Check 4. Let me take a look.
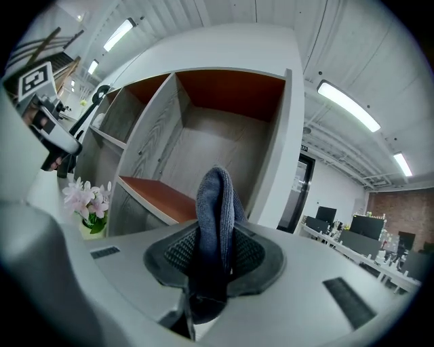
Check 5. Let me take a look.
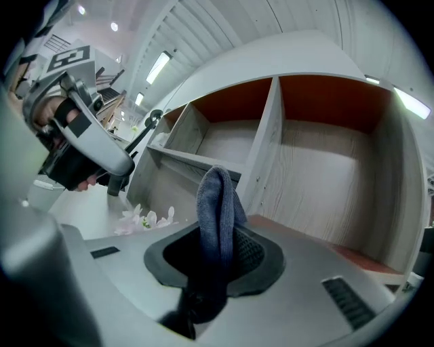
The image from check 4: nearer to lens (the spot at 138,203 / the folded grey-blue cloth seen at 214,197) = the folded grey-blue cloth seen at 214,197
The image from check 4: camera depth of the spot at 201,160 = 270 millimeters
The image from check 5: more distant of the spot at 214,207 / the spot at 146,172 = the spot at 146,172
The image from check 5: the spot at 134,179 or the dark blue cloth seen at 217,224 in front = the dark blue cloth seen at 217,224
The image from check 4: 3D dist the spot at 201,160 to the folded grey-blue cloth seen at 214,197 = 188 millimeters
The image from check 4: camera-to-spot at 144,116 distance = 173 millimeters
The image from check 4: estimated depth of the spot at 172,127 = 258 millimeters
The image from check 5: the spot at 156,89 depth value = 2086 millimeters
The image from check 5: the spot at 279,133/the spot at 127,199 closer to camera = the spot at 279,133
